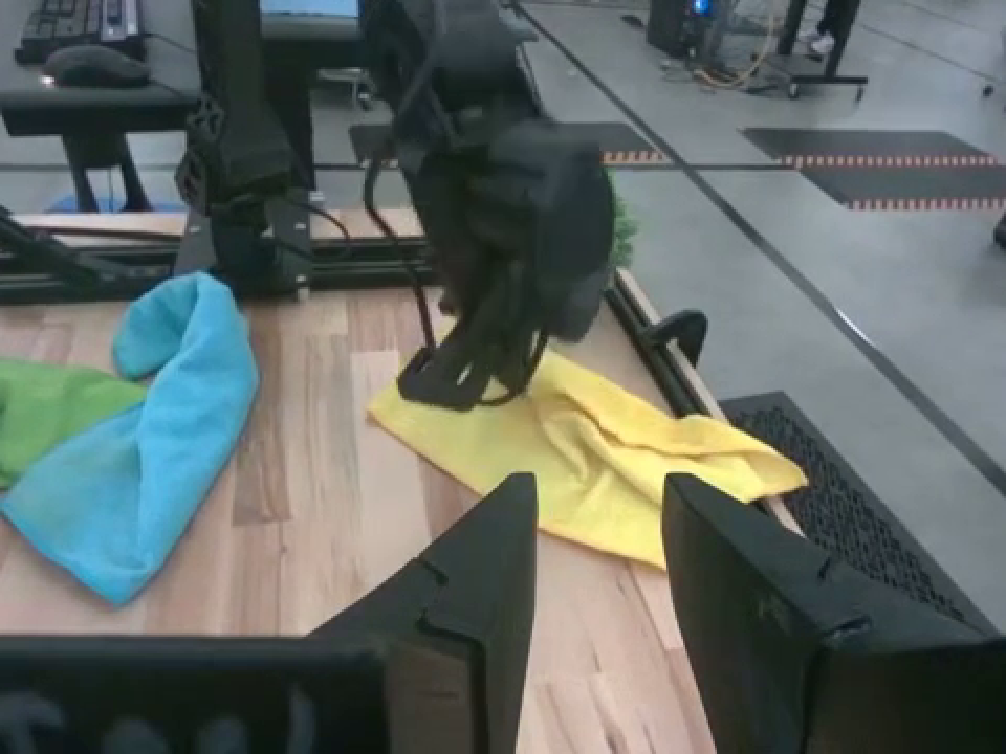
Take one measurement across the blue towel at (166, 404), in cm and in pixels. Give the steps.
Real size ≈ 21.9 cm
Opposite edges: (59, 565), (234, 304)
Apparent size = √((234 - 59)² + (565 - 304)²) = 314 px
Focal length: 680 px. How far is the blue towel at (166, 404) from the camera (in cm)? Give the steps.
Distance = focal length · real size / apparent size = 680 · 21.9 / 314 = 47.4 cm
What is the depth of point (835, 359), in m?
2.21
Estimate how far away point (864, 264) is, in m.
2.74
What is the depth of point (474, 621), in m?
0.06
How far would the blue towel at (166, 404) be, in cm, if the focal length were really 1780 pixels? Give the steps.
Distance = focal length · real size / apparent size = 1780 · 21.9 / 314 = 124.1 cm
